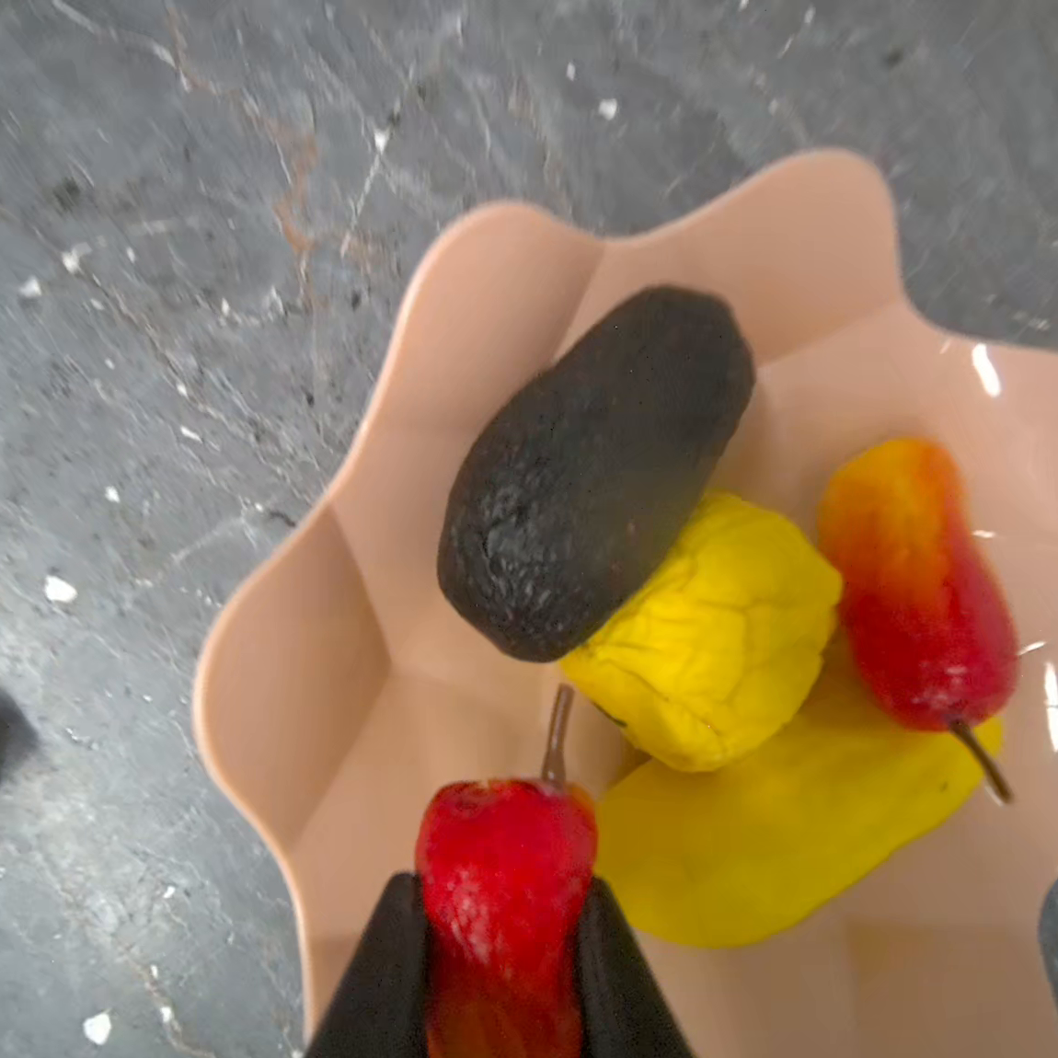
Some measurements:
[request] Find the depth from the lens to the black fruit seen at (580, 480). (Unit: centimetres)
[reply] 12.7
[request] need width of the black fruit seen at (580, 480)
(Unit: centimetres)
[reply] 4.6
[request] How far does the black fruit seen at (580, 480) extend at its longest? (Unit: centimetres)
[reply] 8.8
